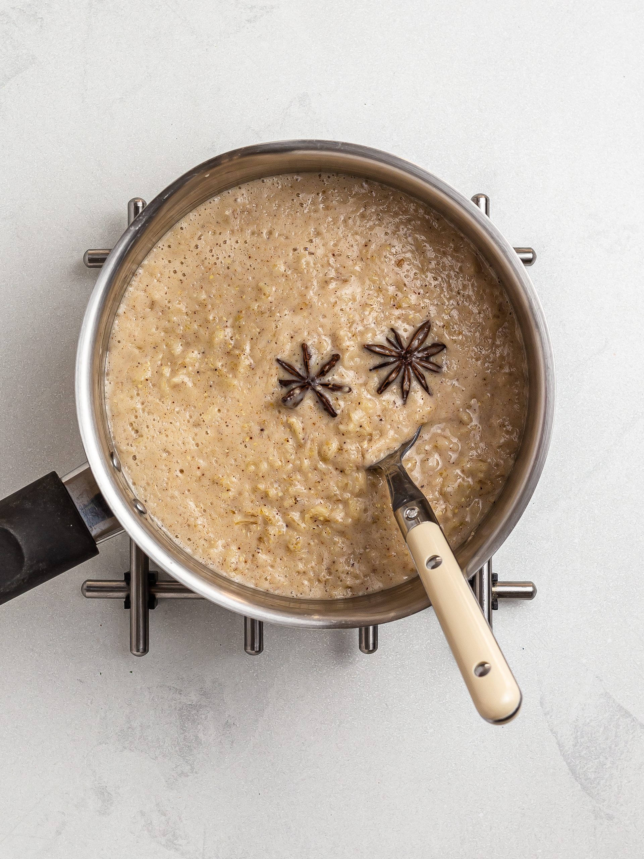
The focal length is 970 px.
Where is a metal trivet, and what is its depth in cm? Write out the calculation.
Location: (156, 589)
Edges: (84, 582), (531, 582)
Size in the image = 531 − 84 = 447 px
Physical size ≈ 19.8 cm
Depth = focal length × physical size ÷ size in the image = 970 × 19.8 ÷ 447 = 43.0 cm
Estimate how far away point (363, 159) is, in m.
0.385
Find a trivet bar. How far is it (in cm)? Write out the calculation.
Location: (141, 204)
Edges: (86, 252), (532, 249)
Size in the image = √((532 − 86)² + (252 − 249)²) = 446 px
Physical size ≈ 19.9 cm
Depth = focal length × physical size ÷ size in the image = 970 × 19.9 ÷ 446 = 43.3 cm
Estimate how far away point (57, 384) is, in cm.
44.5
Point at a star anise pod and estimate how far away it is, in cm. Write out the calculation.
Location: (407, 359)
Edges: (377, 392), (443, 343)
Size in the image = √((443 − 377)² + (392 − 343)²) = 82 px
Physical size ≈ 3.3 cm
Depth = focal length × physical size ÷ size in the image = 970 × 3.3 ÷ 82 = 39.0 cm
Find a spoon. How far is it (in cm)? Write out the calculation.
Location: (451, 595)
Edges: (389, 453), (505, 721)
Size in the image = √((505 − 389)² + (721 − 453)²) = 292 px
Physical size ≈ 9.6 cm
Depth = focal length × physical size ÷ size in the image = 970 × 9.6 ÷ 292 = 31.9 cm
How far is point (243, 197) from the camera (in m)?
0.406
